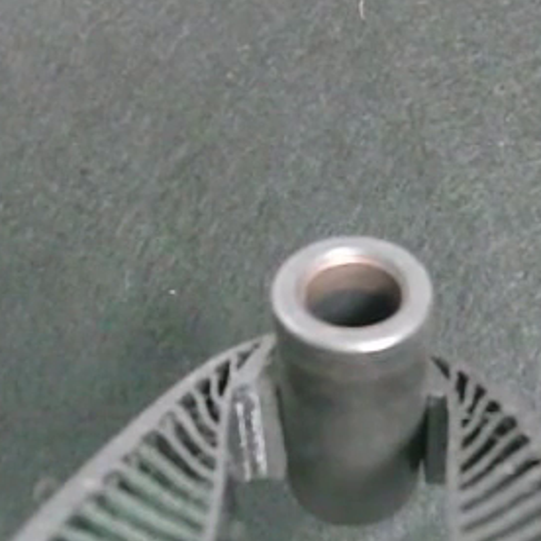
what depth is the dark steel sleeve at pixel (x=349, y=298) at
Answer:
I'd estimate 11.7cm.
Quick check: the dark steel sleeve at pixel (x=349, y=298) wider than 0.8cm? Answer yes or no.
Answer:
yes
